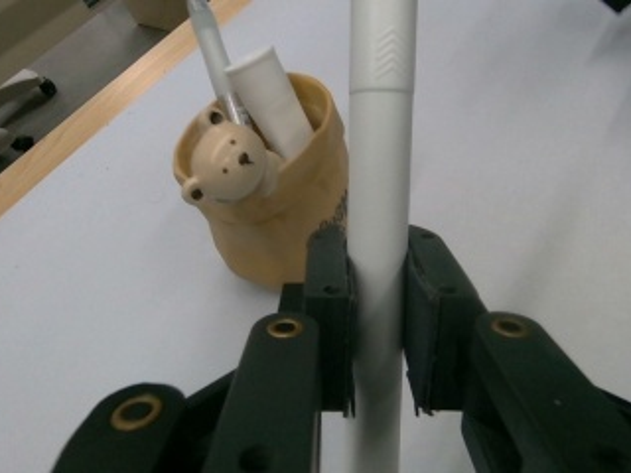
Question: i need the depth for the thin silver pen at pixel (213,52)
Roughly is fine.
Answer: About 8 inches.

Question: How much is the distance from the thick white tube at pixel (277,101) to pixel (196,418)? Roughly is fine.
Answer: About 6 inches.

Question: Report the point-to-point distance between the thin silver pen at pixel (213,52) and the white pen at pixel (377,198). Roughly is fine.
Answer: About 6 inches.

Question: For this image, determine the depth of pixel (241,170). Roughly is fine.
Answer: About 6 inches.

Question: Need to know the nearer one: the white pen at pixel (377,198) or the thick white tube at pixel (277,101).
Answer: The white pen.

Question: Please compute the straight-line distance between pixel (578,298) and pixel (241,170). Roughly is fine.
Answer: About 6 inches.

